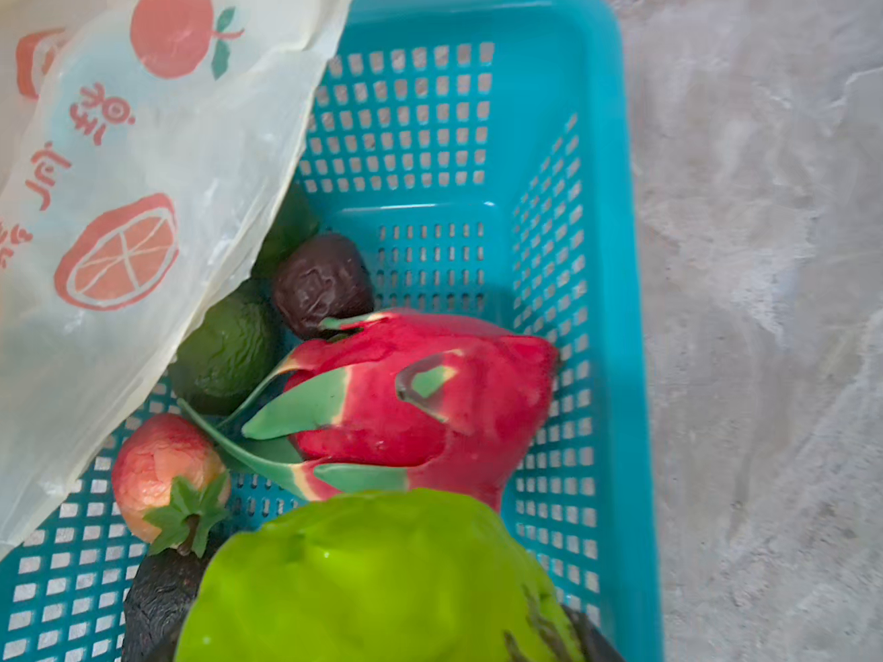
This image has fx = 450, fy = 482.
Q1. Width across the dark oval fruit at (323, 280), please.
A: 5.1 cm B: 2.6 cm
A1. A: 5.1 cm

